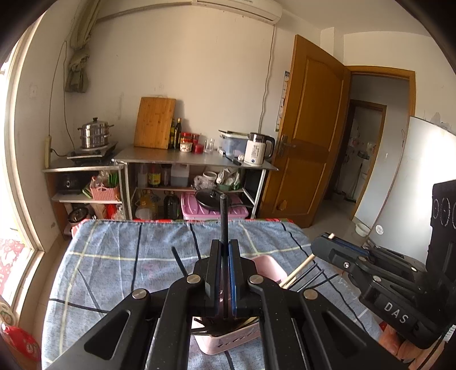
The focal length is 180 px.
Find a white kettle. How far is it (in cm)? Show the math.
Position in the image: (255, 149)
Edges: (257, 166), (262, 134)
Size in the image = √((262 - 257)² + (166 - 134)²) = 32 px
Actual size ≈ 23.6 cm
Distance = focal length × actual size / size in the image = 180 × 23.6 / 32 = 132.8 cm
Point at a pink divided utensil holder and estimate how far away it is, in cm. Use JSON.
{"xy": [268, 267], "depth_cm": 28.1}
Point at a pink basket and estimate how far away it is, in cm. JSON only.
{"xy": [102, 193], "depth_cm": 100.1}
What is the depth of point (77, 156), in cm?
84.9
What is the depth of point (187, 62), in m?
1.13
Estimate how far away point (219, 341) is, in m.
0.18
